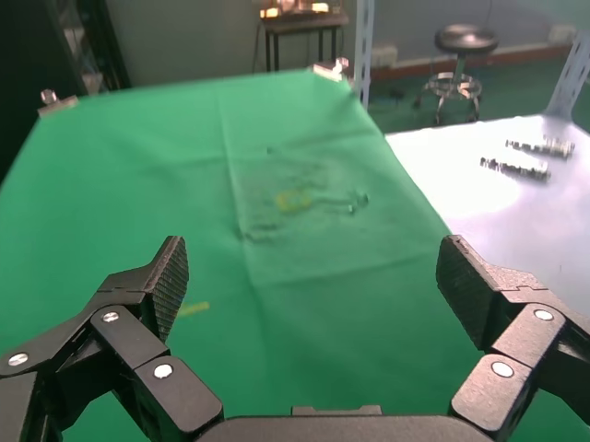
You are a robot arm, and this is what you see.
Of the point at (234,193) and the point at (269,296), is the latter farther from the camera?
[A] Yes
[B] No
B
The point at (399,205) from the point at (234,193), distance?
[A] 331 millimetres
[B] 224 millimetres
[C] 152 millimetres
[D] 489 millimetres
B
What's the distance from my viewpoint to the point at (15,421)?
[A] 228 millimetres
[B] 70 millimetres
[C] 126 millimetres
B
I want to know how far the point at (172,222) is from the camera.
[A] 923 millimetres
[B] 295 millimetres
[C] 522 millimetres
C
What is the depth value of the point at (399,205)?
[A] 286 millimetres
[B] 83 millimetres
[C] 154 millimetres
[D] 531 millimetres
D
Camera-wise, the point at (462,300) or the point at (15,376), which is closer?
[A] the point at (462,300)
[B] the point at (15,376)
B
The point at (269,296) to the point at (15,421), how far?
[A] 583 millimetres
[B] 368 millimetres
B
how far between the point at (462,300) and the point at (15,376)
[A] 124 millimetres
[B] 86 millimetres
A
